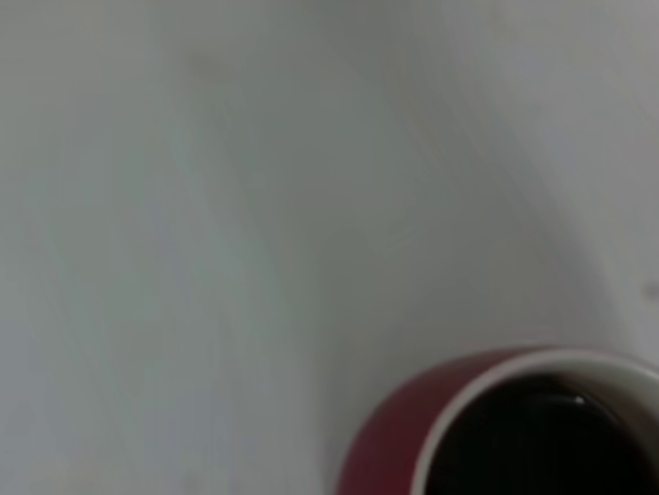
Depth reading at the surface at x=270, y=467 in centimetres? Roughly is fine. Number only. 31
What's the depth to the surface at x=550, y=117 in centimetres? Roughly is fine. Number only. 35
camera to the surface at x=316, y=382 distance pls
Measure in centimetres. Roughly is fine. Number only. 32
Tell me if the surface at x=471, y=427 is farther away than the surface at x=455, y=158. Nope
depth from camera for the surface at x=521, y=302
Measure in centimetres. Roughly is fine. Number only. 33
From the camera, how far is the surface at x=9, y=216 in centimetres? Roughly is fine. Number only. 32
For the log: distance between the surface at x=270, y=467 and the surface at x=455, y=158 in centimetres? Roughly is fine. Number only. 11
